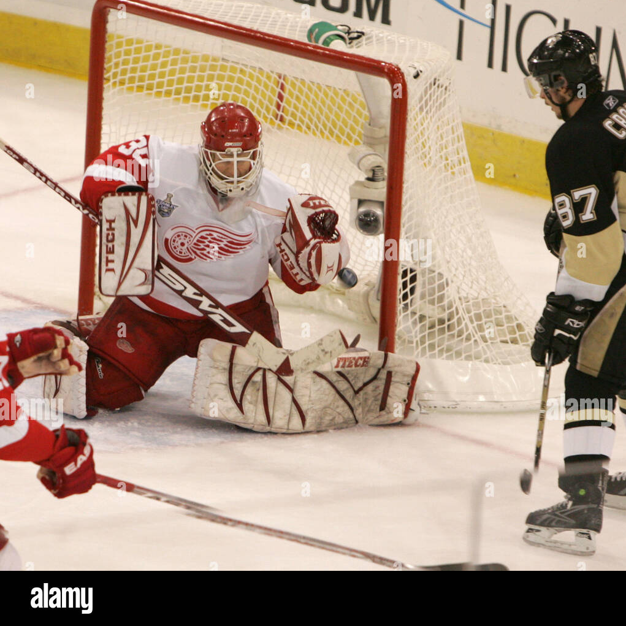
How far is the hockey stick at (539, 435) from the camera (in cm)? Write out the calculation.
Endpoints: (551, 354), (522, 492)
Real size ≈ 35.5 cm
Size in pixels = √((551 − 522)² + (492 − 354)²) = 141 px
Focal length ≈ 2640 px
Distance from the camera = focal length × real size ÷ size in pixels = 2640 × 35.5 ÷ 141 = 664.7 cm
